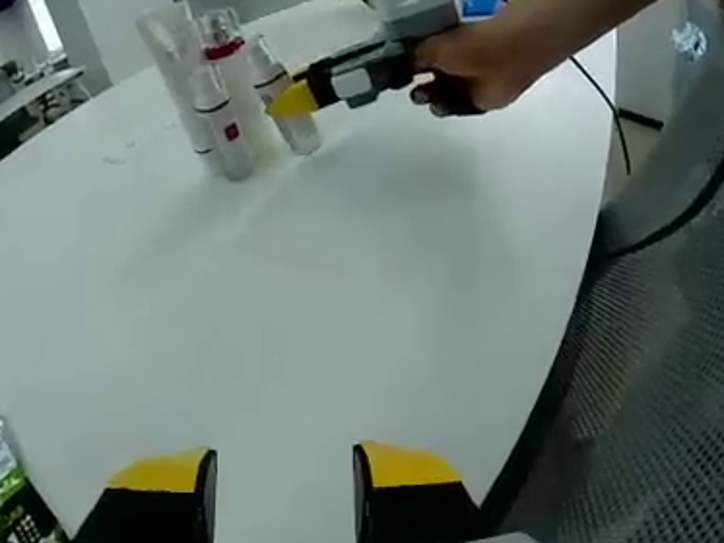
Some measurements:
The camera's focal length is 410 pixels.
Input: Can you tell me which is farther away, the surface at x=132, y=179 or the surface at x=10, y=301?
Output: The surface at x=132, y=179
Input: Check which of the surface at x=109, y=398 and the surface at x=74, y=130 is farther from the camera.
Output: The surface at x=74, y=130
Input: Is the white worktop at x=280, y=295 nearer to the point the photo was taken from than the surface at x=365, y=134?
Output: Yep
Input: The surface at x=261, y=212 further away than the surface at x=191, y=156?
Output: Nope
